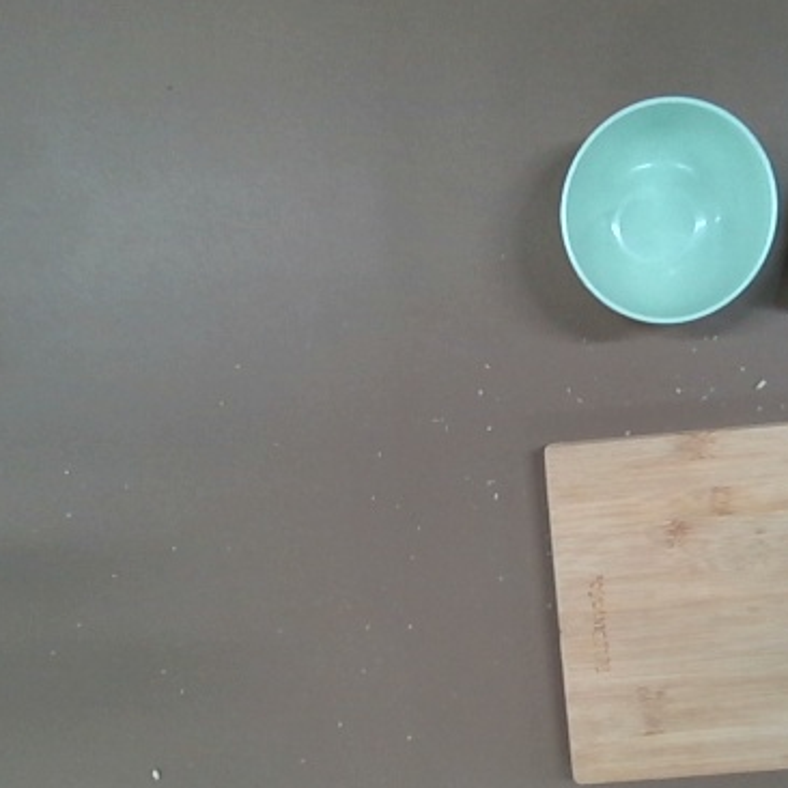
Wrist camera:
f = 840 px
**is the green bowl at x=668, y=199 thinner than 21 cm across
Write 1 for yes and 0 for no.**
1

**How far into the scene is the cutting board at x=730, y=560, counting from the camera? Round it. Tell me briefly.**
Relative to the camera, the cutting board at x=730, y=560 sits at a depth of 54 cm.

